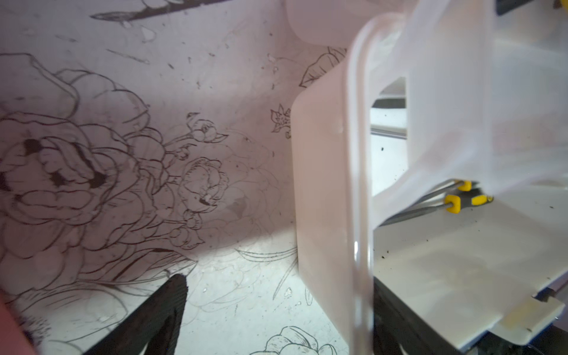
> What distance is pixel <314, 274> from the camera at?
126 mm
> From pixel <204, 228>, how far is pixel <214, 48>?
103 mm
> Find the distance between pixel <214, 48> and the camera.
119 mm
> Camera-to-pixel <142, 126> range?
109 mm
